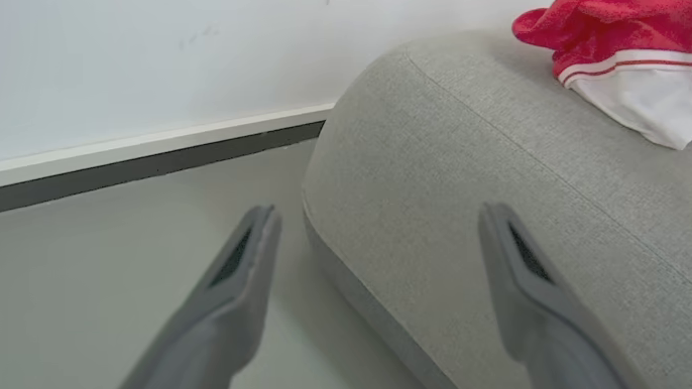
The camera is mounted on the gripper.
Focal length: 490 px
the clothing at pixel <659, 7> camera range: 0.38 metres
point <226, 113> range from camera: 0.70 metres
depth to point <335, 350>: 0.58 metres
